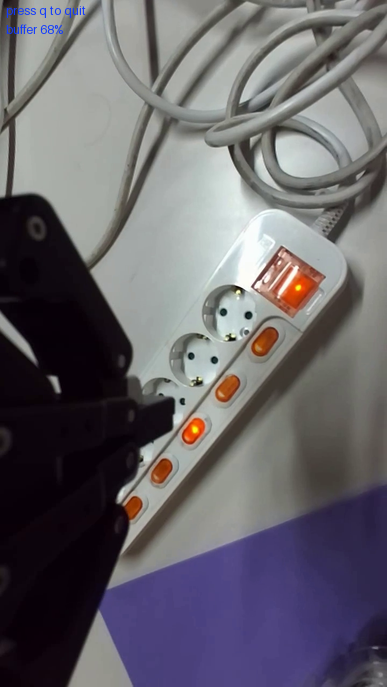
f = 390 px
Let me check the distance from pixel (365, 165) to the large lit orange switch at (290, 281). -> 0.084 m
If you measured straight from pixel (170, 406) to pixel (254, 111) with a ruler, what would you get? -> 0.244 m
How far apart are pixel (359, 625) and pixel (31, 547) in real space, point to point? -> 0.304 m
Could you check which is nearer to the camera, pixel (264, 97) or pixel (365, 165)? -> pixel (365, 165)
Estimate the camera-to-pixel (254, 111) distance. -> 0.293 m
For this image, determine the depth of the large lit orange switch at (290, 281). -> 0.256 m
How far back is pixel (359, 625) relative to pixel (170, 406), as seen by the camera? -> 0.120 m
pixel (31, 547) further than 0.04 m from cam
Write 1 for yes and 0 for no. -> 1
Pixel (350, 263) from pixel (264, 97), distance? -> 0.137 m
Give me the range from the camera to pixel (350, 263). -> 0.276 m
